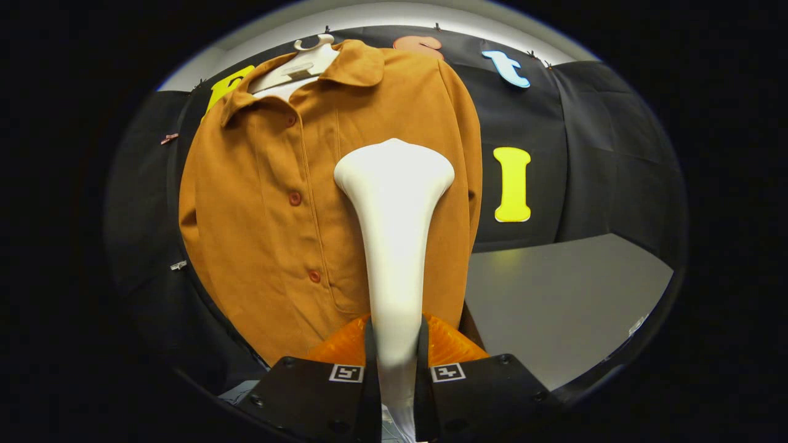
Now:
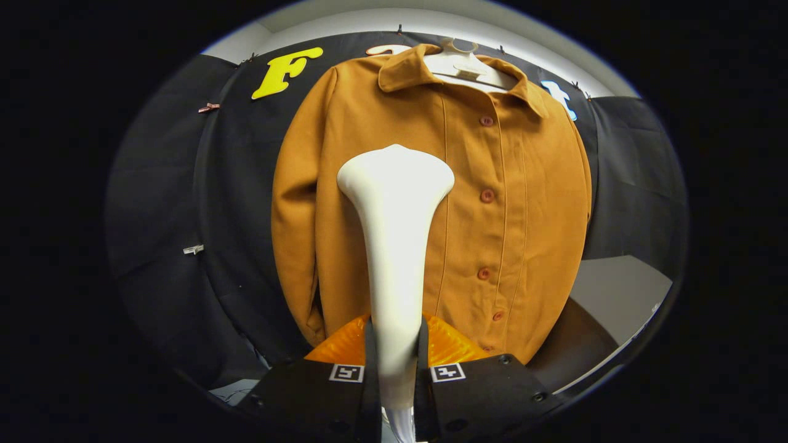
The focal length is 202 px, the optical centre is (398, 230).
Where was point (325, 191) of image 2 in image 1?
[201, 218]
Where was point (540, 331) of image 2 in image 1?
hidden
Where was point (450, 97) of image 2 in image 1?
[265, 110]
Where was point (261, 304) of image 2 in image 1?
hidden
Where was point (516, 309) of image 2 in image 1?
hidden
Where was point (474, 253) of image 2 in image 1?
[297, 257]
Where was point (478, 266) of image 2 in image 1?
[305, 270]
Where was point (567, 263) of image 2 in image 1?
[439, 265]
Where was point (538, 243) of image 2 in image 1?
hidden
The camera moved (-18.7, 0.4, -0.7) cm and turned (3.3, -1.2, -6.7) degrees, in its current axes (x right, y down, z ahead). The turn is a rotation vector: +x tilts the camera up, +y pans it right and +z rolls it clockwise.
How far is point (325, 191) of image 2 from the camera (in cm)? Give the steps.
Same point in image 1: (201, 218)
Lens distortion: too large to triangulate
Estimated depth: about 18.1 cm
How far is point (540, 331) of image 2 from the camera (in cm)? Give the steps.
Same point in image 1: hidden, so can't triangulate
Estimated depth: about 20.9 cm
